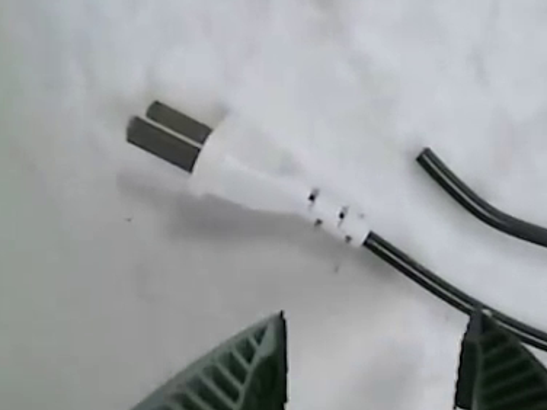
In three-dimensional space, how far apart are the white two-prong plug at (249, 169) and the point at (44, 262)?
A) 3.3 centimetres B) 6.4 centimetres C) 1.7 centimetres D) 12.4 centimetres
B) 6.4 centimetres
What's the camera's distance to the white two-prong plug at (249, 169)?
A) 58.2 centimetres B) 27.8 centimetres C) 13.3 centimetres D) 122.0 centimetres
C) 13.3 centimetres
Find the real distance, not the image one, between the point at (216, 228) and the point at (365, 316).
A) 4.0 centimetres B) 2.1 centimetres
A) 4.0 centimetres
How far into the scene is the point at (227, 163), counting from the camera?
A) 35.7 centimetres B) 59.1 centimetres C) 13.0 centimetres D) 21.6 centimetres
C) 13.0 centimetres
